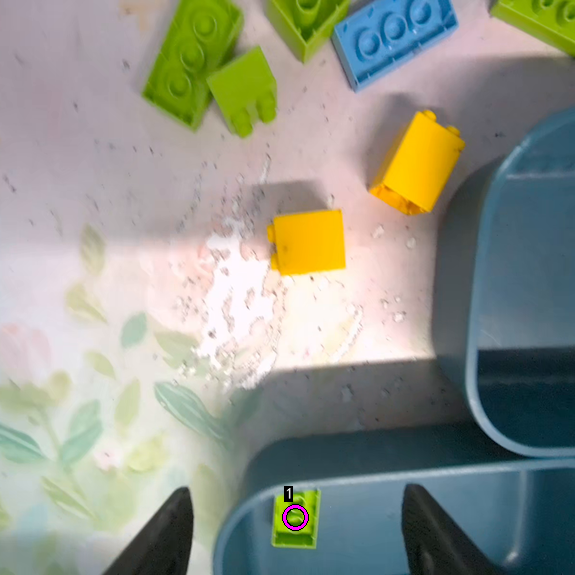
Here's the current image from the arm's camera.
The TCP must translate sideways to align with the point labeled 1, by 0.1 cm to the right.
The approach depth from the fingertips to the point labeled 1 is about 8.4 cm.
